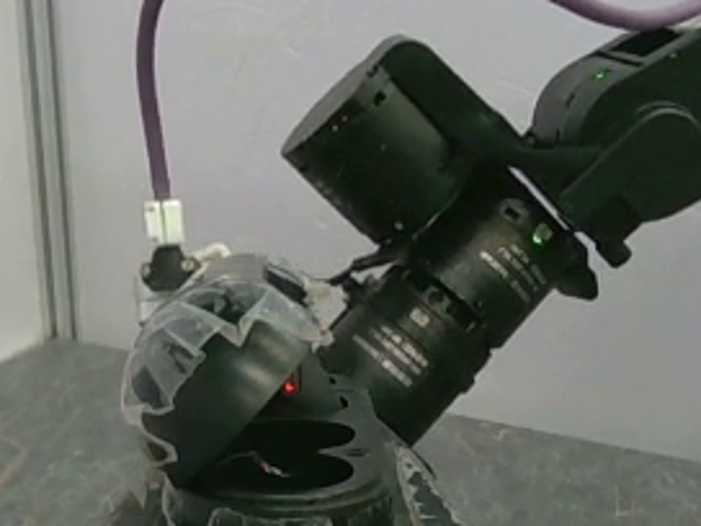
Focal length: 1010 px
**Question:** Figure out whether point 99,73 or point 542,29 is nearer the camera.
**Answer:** Point 542,29

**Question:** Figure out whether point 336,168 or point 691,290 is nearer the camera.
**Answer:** Point 336,168

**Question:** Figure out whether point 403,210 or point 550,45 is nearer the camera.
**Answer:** Point 403,210

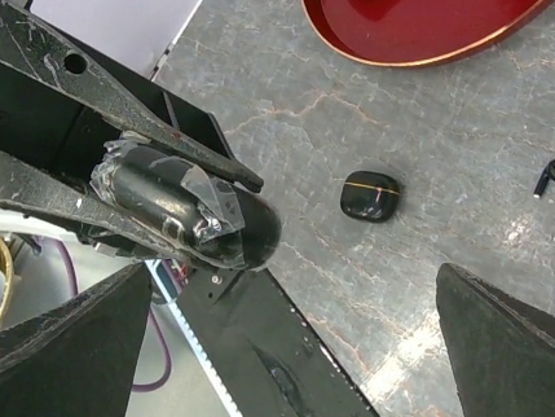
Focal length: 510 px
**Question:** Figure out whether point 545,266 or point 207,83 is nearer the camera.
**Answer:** Point 545,266

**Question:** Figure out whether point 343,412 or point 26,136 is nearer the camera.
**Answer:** Point 26,136

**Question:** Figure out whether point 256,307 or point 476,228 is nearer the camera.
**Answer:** Point 476,228

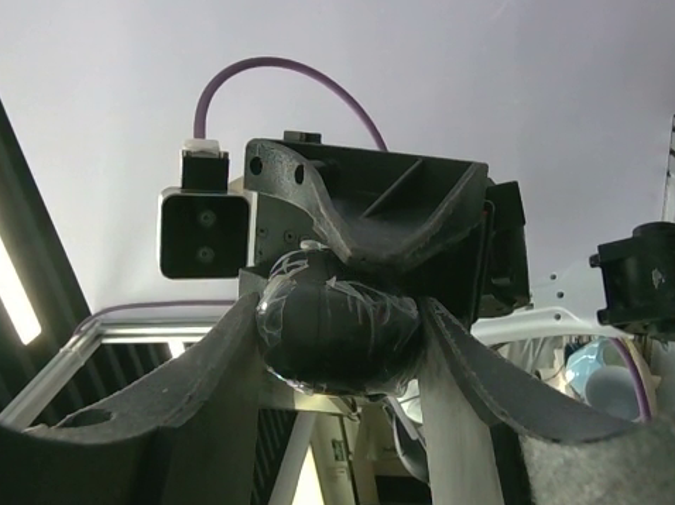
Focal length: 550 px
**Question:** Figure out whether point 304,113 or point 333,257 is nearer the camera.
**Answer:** Point 333,257

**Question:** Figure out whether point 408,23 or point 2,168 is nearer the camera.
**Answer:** Point 408,23

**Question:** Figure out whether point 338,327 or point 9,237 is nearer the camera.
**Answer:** Point 338,327

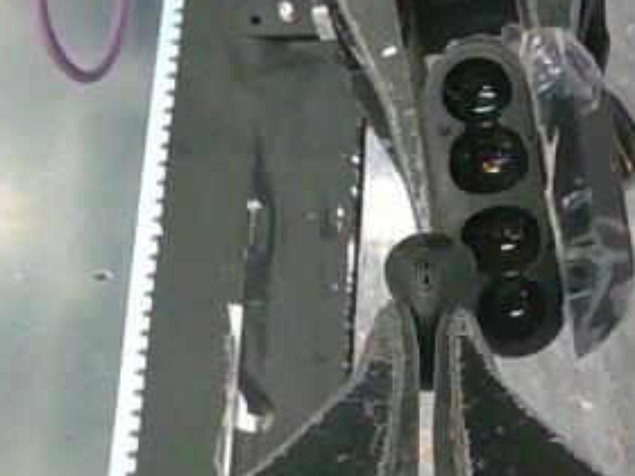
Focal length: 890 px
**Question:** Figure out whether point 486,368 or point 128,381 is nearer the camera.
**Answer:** Point 486,368

